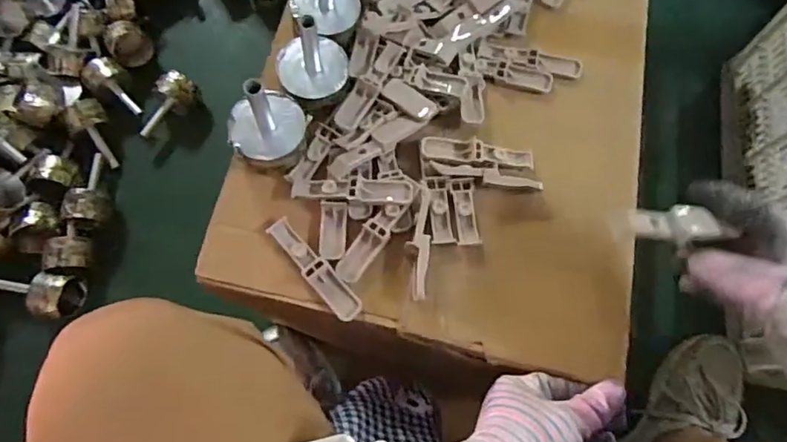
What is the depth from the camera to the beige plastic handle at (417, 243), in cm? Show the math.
Edges: (421, 186), (421, 300)
True size across the view: about 9.4 cm
Size in pixels = 300 - 186 = 114 px
Focal length: about 560 px
Depth = focal length * true size / size in pixels = 560 * 9.4 / 114 = 46.2 cm
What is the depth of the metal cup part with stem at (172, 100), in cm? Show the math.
Edges: (139, 133), (198, 89)
True size across the view: about 11.3 cm
Size in pixels = sqrt((198 - 139)^2 + (133 - 89)^2) = 74 px
Depth = focal length * true size / size in pixels = 560 * 11.3 / 74 = 85.5 cm
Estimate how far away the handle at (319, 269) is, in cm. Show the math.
Edges: (274, 222), (356, 318)
True size across the view: about 10.2 cm
Size in pixels = sqrt((356 - 274)^2 + (318 - 222)^2) = 126 px
Depth = focal length * true size / size in pixels = 560 * 10.2 / 126 = 45.3 cm
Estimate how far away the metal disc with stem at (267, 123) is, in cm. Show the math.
Edges: (231, 109), (304, 146)
True size across the view: about 6.5 cm
Size in pixels = sqrt((304 - 231)^2 + (146 - 109)^2) = 82 px
Depth = focal length * true size / size in pixels = 560 * 6.5 / 82 = 44.4 cm
